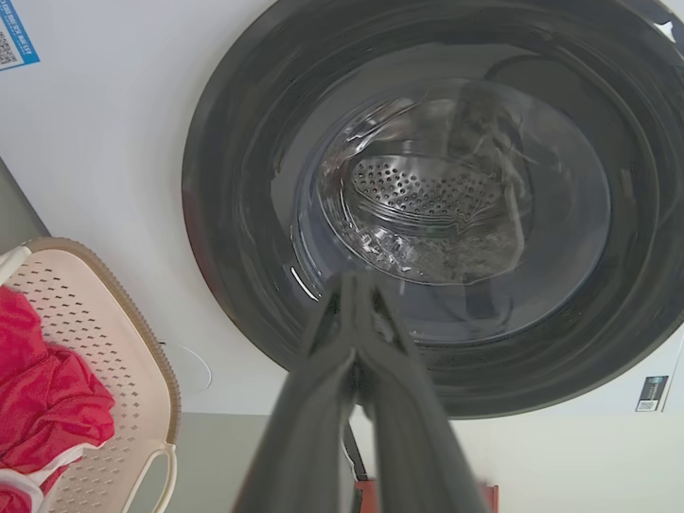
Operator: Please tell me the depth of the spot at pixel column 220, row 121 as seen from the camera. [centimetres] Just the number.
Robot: 39.2
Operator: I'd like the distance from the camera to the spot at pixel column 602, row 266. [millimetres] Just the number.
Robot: 436
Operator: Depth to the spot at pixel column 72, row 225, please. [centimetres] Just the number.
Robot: 53.1
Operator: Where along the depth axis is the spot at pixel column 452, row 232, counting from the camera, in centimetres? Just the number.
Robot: 49.3
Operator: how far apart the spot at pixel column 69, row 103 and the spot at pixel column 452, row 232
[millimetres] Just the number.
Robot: 398
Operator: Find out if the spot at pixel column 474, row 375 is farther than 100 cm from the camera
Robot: no
